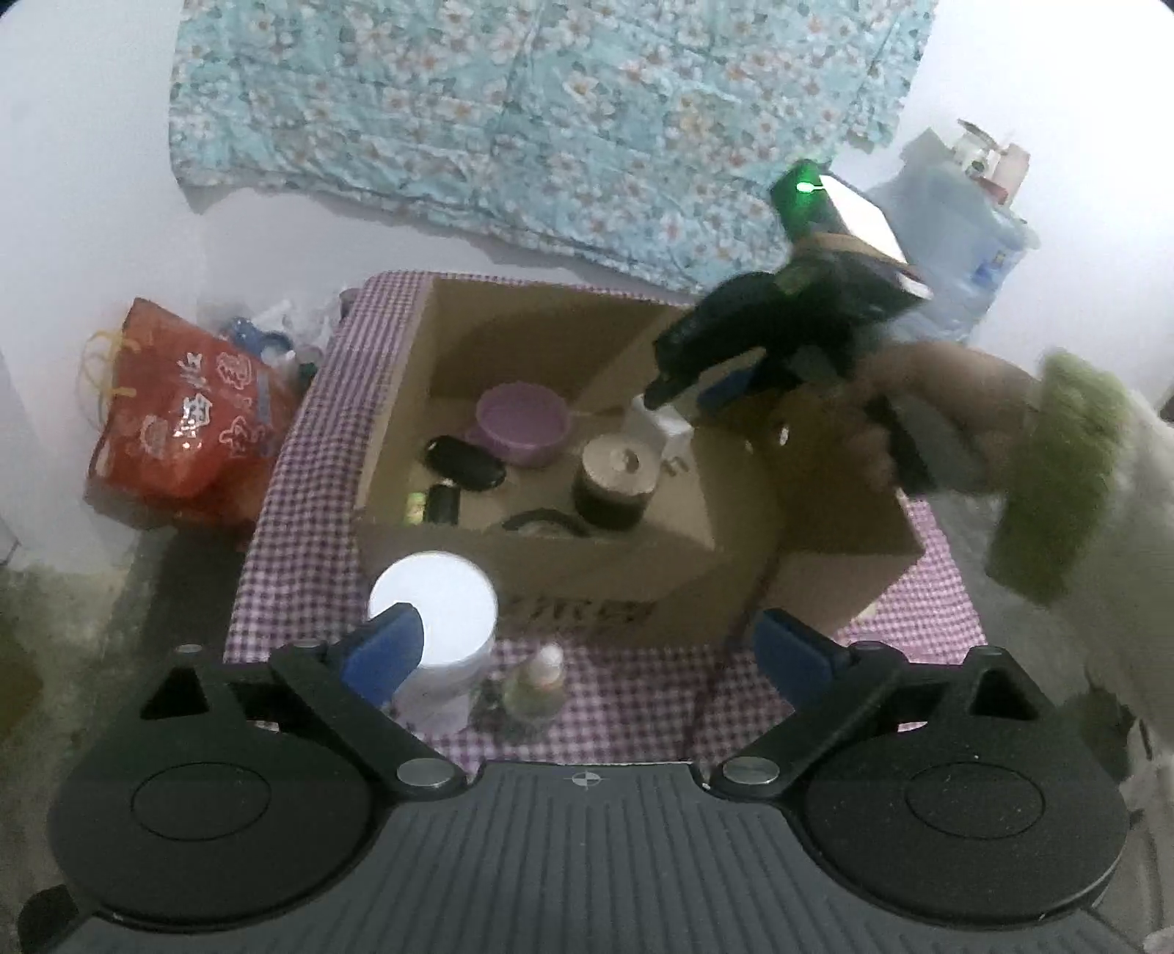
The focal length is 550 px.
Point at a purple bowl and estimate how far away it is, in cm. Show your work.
Pixel: (523, 422)
Edge pixels: (476, 408), (567, 438)
Size in pixels = √((567 - 476)² + (438 - 408)²) = 96 px
True size ≈ 7.1 cm
Depth = focal length · true size / size in pixels = 550 · 7.1 / 96 = 40.7 cm
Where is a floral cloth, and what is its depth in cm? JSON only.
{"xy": [621, 133], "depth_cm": 81.3}
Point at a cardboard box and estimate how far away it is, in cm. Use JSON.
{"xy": [772, 521], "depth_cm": 42.1}
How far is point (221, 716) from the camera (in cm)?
6.3
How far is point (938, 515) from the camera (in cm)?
122.3
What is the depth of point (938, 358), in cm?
20.3
